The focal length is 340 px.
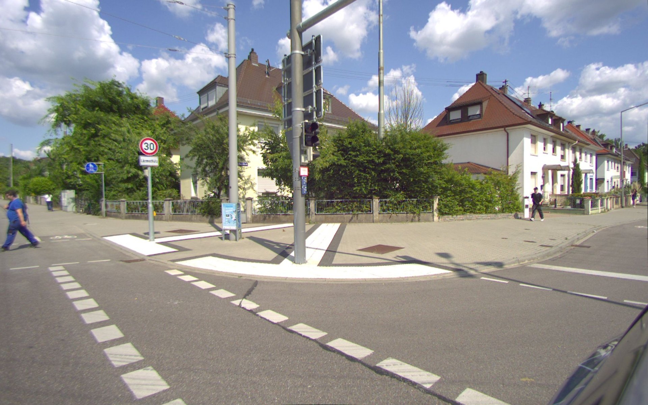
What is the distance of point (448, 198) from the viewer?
1702cm

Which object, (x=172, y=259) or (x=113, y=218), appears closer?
(x=172, y=259)

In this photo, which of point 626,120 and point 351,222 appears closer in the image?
point 351,222

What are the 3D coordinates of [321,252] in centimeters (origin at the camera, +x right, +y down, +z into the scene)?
(5, 138, 886)

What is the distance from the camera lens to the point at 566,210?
22.8m

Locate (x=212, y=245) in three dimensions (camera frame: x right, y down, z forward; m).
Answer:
(-3.27, 1.40, 10.26)

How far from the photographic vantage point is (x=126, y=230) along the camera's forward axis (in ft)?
47.3

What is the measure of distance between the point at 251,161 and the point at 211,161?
147 inches

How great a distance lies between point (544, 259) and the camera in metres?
8.37

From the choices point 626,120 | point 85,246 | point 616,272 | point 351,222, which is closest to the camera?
point 616,272

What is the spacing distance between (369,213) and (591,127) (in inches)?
2501

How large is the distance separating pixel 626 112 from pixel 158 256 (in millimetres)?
38632

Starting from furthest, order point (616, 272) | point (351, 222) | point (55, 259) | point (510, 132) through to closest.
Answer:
point (510, 132)
point (351, 222)
point (55, 259)
point (616, 272)

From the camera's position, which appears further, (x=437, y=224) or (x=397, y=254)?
(x=437, y=224)

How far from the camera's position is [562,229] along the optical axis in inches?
523

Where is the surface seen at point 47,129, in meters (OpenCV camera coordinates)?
(-20.45, -5.00, 25.18)

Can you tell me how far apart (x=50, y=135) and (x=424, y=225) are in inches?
1117

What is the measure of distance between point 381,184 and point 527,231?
257 inches

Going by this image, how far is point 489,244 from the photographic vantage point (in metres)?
9.95

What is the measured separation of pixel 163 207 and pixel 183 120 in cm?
458

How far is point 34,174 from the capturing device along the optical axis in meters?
46.3

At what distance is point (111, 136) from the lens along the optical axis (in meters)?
20.9

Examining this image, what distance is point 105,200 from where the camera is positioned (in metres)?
20.8
